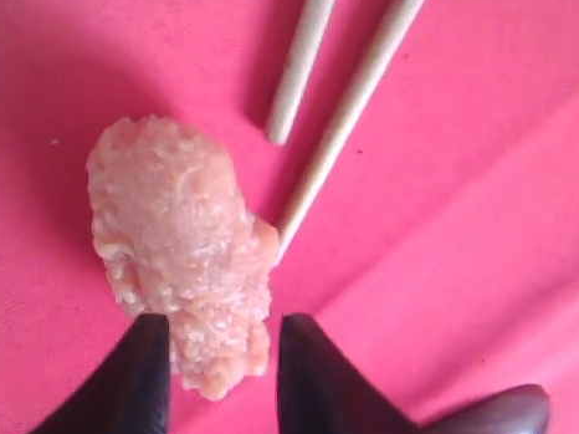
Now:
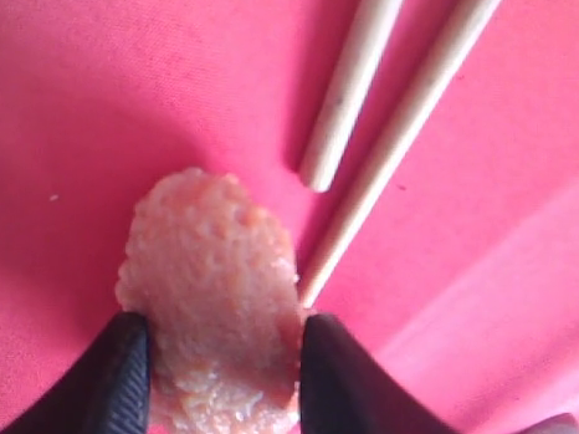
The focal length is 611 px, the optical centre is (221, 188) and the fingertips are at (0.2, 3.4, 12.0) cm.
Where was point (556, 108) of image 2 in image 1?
[492, 84]
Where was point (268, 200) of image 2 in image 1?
[235, 151]
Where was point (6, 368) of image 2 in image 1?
[13, 297]
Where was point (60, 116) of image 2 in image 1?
[63, 71]
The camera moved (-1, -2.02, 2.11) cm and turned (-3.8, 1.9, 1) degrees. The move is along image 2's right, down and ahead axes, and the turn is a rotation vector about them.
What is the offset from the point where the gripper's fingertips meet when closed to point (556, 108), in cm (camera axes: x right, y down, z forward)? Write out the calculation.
Same point in image 1: (492, 84)
Lens distortion: small
With the camera's turn undone = (492, 84) rotated by (3.8, -1.9, -1) degrees = (469, 39)
Disparity in x = 469 - 556 = -87 px
Pixels from centre = 469 - 221 = 248 px
Depth = (focal length * move right - pixels from centre * move ahead) / disparity = (611 * (-1) - 248 * 2.11) / (-87) = (-611 - 523.28) / (-87) = -1134.28 / (-87) = 13.0 cm
Right of the camera = (x - centre x) * depth / focal length = (556 - 221) * 13.0 / 611 = 7.1 cm
Down from the camera = (y - centre y) * depth / focal length = (108 - 188) * 13.0 / 611 = -1.7 cm
From the fingertips = (right, down, depth) - fingertips = (7.1, -1.7, 13.0) - (0.2, 3.4, 12.0) = (6.9, -5.1, 1.0) cm
If I closed now, would that point be between the fingertips? no
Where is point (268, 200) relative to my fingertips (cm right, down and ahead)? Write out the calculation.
Same point in image 1: (235, 151)
Lens distortion: small
With the camera's turn undone = (235, 151) rotated by (3.8, -1.9, -1) degrees = (214, 110)
Disparity in y = 110 - 200 = -90 px
Pixels from centre = 110 - 188 = -78 px
Depth = (focal length * move down - pixels from centre * move ahead) / disparity = (611 * (-2.02) - (-78) * 2.11) / (-90) = (-1234.22 - (-164.58)) / (-90) = -1069.64 / (-90) = 11.9 cm
Right of the camera = (x - centre x) * depth / focal length = (268 - 221) * 11.9 / 611 = 0.9 cm
Down from the camera = (y - centre y) * depth / focal length = (200 - 188) * 11.9 / 611 = 0.2 cm
From the fingertips = (right, down, depth) - fingertips = (0.9, 0.2, 11.9) - (0.2, 3.4, 12.0) = (0.7, -3.2, -0.1) cm
If I closed now, would that point be between the fingertips? no
